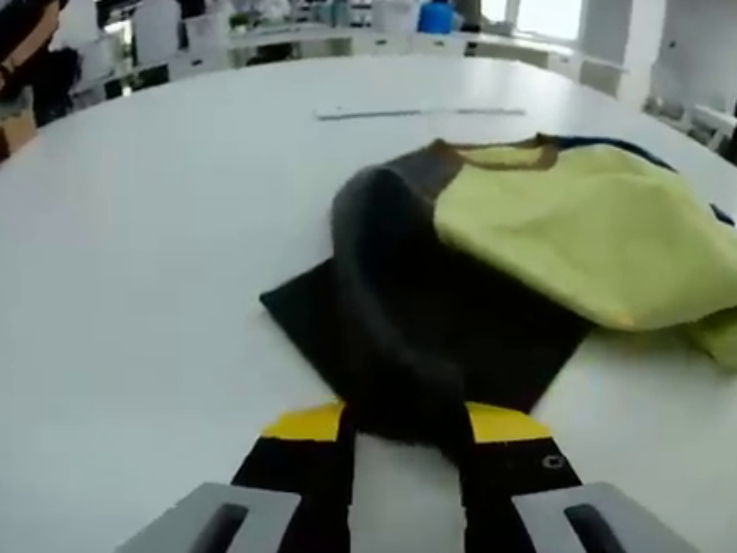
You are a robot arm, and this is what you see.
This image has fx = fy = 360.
Where in the image can you see a white table?
(x=102, y=297)
Please compute the straight-line distance between the dark template @ (x=355, y=322) and the point at (x=326, y=435). I need it in centimeters.
6.3 centimetres
From the point at (x=113, y=338), how far is the point at (x=152, y=457), in centimeters?
7.5 centimetres
Give me the range from the camera to the point at (x=672, y=262). I need it in centimeters.
13.5 centimetres
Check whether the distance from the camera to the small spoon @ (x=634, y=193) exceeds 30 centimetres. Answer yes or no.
no small spoon in view
